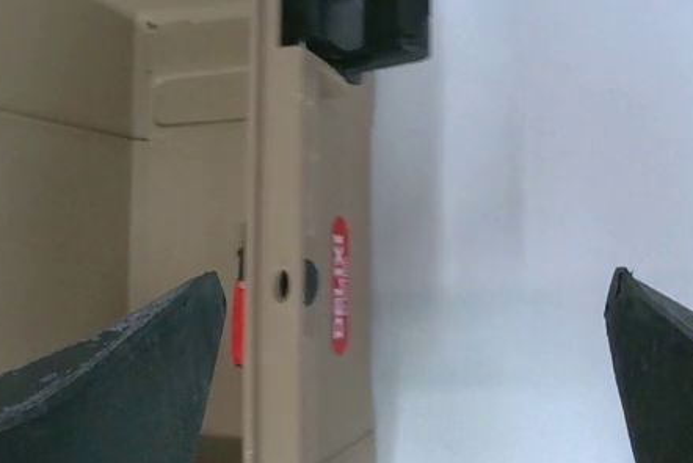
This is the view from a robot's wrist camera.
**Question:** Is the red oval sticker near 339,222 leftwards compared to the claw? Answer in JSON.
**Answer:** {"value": true}

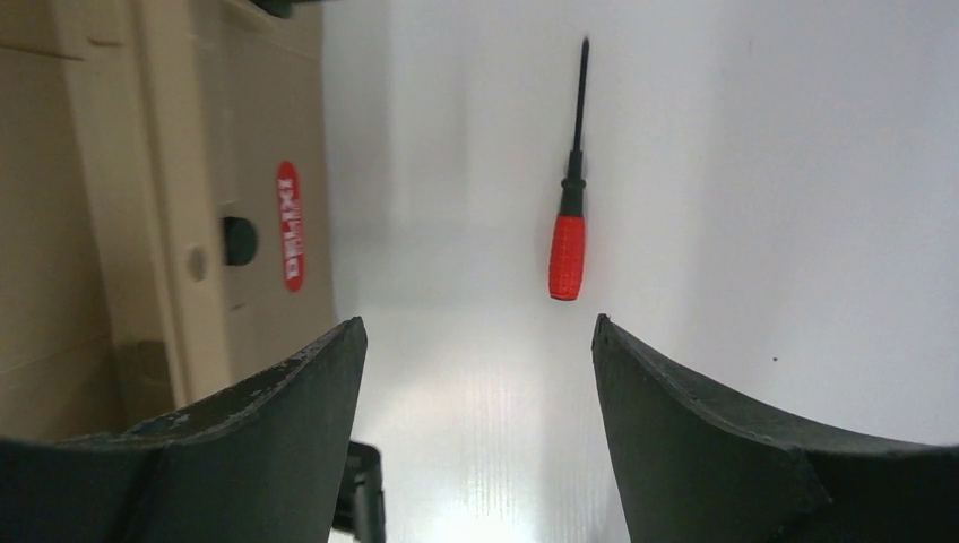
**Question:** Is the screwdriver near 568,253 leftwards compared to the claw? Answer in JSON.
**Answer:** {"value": false}

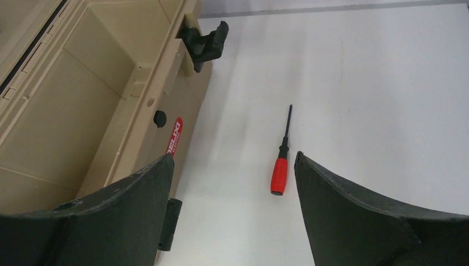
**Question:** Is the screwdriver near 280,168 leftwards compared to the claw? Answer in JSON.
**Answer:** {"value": false}

